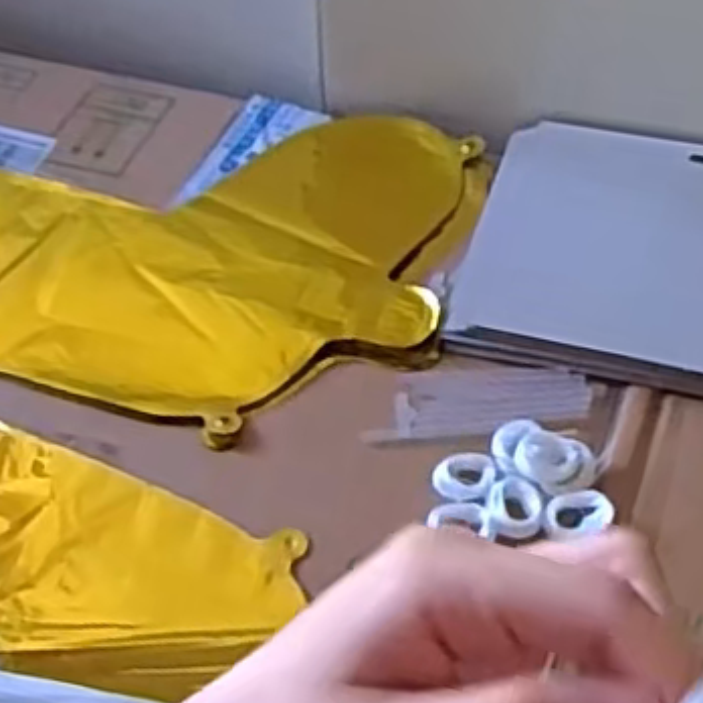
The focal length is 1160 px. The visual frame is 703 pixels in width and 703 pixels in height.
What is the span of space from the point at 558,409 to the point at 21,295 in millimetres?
282

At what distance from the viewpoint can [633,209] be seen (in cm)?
63.5

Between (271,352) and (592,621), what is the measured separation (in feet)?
1.20

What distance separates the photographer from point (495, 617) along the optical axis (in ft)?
0.72

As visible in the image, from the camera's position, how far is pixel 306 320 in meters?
0.58

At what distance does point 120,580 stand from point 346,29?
35.7cm

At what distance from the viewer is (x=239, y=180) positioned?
2.205 ft

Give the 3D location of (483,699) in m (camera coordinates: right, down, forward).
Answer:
(0.025, 0.065, 0.211)

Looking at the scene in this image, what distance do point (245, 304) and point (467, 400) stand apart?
12.6 cm

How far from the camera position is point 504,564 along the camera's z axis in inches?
8.60

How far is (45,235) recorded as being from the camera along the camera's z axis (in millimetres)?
640

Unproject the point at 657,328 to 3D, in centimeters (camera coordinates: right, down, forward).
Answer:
(15.0, -1.0, 58.2)

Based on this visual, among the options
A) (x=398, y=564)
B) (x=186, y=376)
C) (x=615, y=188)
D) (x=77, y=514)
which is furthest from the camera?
(x=615, y=188)

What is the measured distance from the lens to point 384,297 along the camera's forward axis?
1.944ft

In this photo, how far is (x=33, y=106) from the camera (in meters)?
0.76

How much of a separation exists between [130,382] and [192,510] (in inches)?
3.29

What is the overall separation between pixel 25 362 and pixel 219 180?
165 millimetres

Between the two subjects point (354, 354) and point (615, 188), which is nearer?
point (354, 354)

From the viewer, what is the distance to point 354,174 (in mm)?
672

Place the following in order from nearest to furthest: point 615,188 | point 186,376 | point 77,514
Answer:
point 77,514
point 186,376
point 615,188

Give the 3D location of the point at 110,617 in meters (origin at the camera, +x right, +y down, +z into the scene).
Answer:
(-0.103, 0.113, 0.482)

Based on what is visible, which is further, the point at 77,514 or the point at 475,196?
the point at 475,196
